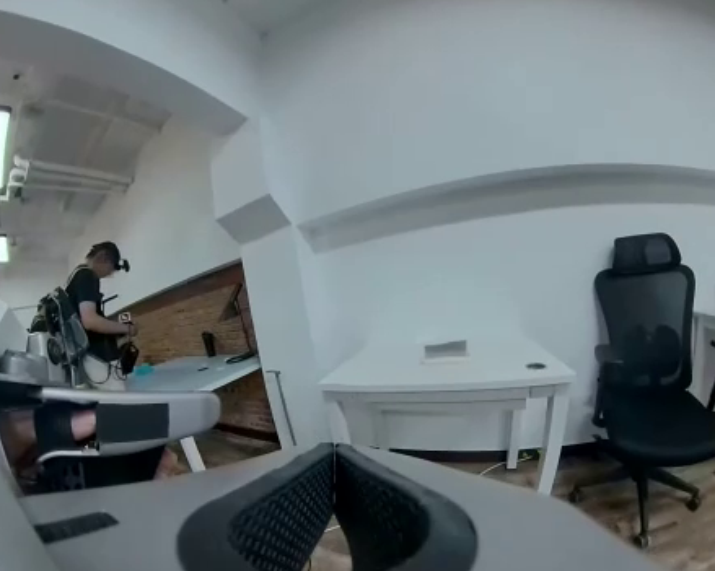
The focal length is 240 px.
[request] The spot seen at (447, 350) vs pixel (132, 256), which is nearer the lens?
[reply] spot seen at (447, 350)
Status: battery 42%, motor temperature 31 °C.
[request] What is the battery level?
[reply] 42%
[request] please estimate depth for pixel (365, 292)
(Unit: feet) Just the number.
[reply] 4.3
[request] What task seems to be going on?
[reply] No clear gripper task is visible, though a person wearing a backpack is standing by a table in an office.
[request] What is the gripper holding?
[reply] The gripper doesn't appear to be holding anything.
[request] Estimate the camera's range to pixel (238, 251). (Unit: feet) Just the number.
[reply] 4.8
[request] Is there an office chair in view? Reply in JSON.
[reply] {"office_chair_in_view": true}
